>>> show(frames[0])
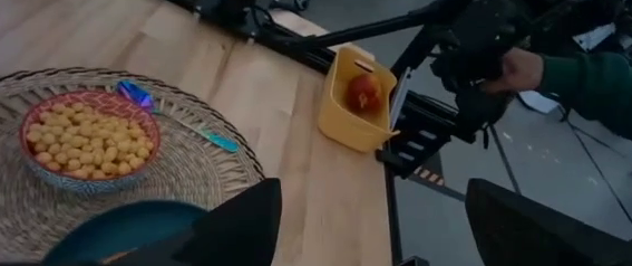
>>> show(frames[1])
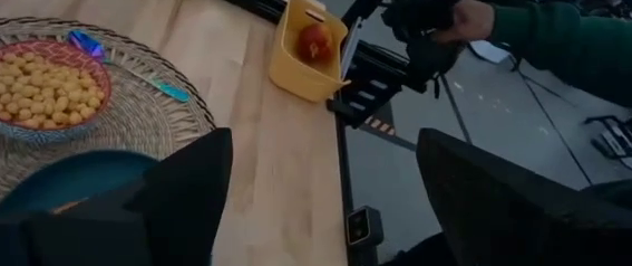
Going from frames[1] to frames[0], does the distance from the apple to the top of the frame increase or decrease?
increase

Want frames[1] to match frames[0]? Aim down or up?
up

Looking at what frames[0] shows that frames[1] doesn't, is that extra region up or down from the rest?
up

